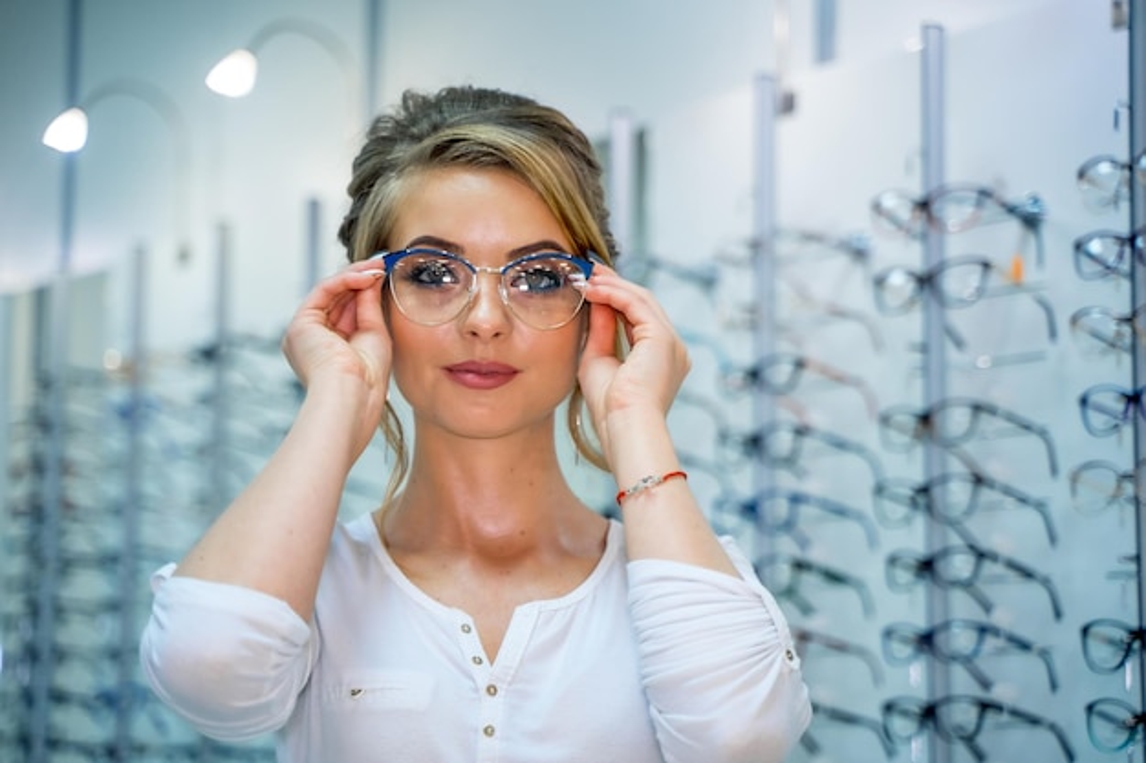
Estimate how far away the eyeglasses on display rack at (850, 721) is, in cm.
448.4
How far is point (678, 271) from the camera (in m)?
5.07
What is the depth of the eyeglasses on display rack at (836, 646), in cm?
453.1
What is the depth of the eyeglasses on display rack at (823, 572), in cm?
461.7
